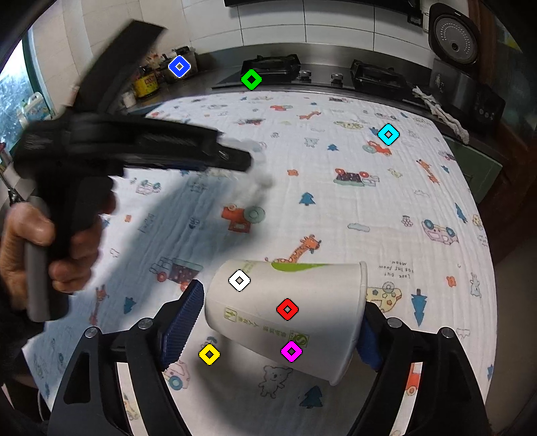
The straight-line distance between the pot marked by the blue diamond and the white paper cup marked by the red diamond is 118 centimetres.
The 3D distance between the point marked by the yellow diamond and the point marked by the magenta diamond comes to 9 centimetres.
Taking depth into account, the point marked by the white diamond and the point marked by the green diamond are 74 centimetres apart.
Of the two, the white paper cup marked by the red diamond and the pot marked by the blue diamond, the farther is the pot.
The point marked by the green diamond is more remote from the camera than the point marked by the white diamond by 49 centimetres.
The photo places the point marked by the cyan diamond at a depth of 28 centimetres.
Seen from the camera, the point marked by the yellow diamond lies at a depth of 13 centimetres.
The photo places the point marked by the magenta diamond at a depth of 8 centimetres.
